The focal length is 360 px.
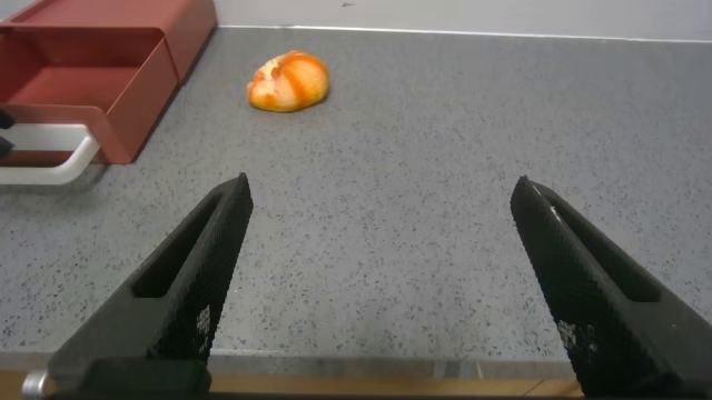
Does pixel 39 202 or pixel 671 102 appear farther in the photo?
pixel 671 102

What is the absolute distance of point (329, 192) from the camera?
345mm

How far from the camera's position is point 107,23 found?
435mm

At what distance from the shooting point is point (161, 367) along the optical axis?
6.0 cm

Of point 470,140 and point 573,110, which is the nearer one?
point 470,140

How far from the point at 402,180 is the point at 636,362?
0.296 meters

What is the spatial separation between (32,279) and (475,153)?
0.412 metres

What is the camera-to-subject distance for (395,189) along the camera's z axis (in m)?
0.349

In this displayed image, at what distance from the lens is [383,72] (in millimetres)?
511

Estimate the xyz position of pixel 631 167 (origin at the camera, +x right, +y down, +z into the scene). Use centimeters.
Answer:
(29.1, -3.9, 37.4)

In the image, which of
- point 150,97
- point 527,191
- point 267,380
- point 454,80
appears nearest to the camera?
point 527,191

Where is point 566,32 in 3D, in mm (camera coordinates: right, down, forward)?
(361, -290, 604)

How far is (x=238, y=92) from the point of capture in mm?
471

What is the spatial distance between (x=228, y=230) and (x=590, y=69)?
613 mm

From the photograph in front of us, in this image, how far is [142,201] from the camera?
1.102 ft

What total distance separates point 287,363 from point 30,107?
0.333 m

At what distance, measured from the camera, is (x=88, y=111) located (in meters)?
0.327

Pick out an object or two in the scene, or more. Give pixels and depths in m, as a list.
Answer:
- drawer [100, 67]: 0.471 m
